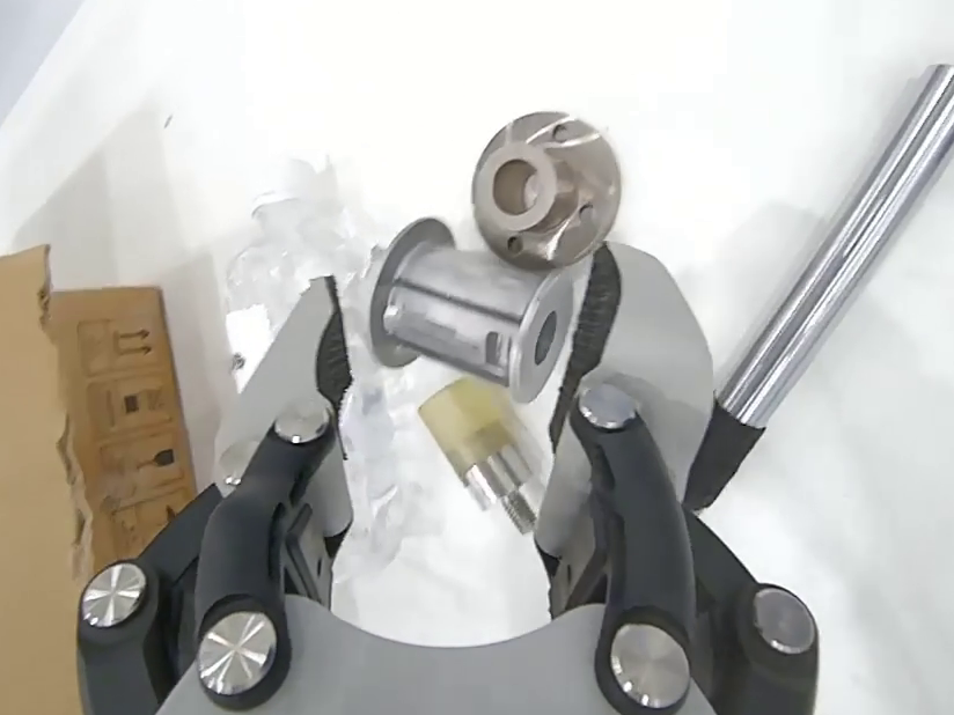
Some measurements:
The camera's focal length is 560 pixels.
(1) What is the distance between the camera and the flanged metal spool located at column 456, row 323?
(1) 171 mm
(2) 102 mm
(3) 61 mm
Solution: 1
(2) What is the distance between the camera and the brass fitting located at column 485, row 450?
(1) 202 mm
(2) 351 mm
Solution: 1
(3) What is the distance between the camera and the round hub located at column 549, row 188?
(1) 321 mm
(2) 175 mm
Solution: 2
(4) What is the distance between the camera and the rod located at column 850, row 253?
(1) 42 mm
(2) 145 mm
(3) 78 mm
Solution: 2
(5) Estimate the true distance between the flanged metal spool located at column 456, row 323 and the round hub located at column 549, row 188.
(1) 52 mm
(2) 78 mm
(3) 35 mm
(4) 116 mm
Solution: 1
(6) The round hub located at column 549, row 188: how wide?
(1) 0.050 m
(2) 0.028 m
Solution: 1
